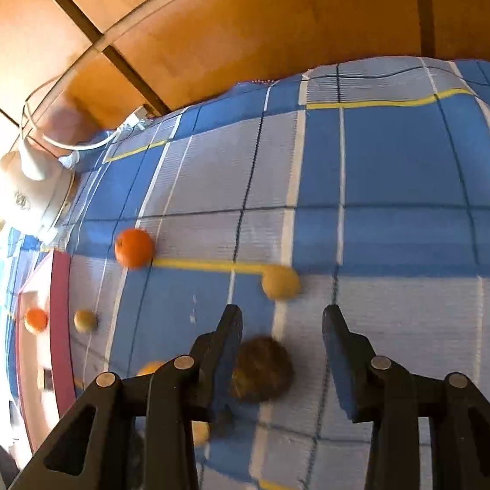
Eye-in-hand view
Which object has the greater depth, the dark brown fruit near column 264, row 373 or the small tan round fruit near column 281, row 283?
small tan round fruit
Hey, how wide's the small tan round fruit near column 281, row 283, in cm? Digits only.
2.5
